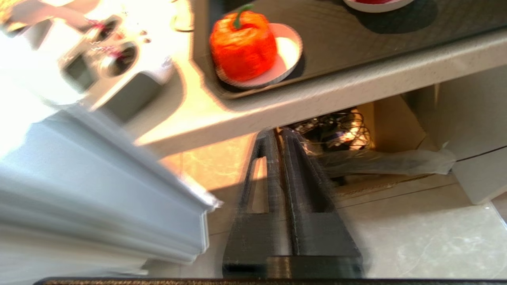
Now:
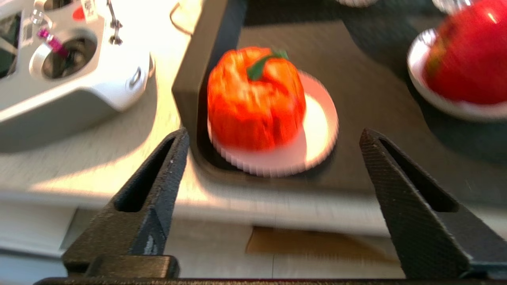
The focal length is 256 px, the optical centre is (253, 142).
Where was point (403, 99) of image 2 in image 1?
[343, 16]
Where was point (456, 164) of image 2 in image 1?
[386, 40]
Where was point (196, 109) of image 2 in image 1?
[209, 65]
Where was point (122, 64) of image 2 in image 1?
[157, 51]
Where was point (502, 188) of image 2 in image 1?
[418, 42]
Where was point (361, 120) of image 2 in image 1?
[317, 38]
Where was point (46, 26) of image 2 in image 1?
[102, 50]
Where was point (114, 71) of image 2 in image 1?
[154, 55]
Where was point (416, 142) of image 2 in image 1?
[357, 37]
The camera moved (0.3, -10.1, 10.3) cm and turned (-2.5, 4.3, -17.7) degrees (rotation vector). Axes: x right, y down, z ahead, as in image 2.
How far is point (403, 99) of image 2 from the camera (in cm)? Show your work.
In image 1: (343, 16)
Lens distortion: small
Without the rotation = (343, 16) rotated by (2.5, -4.3, 17.7) degrees = (359, 36)
Shift in y = 36 - 99 = -63 px
Pixels from centre = 36 - 142 = -106 px
Depth = (focal length * move down - pixels from centre * move ahead) / shift = (256 * (-10.1) - (-106) * 10.3) / (-63) = (-2585.6 - (-1091.8)) / (-63) = -1493.8 / (-63) = 23.7 cm
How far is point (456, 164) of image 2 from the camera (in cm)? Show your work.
In image 1: (386, 40)
Lens distortion: small
Without the rotation = (386, 40) rotated by (2.5, -4.3, 17.7) degrees = (390, 73)
Shift in y = 73 - 164 = -91 px
Pixels from centre = 73 - 142 = -69 px
Depth = (focal length * move down - pixels from centre * move ahead) / shift = (256 * (-10.1) - (-69) * 10.3) / (-91) = (-2585.6 - (-710.7)) / (-91) = -1874.9 / (-91) = 20.6 cm
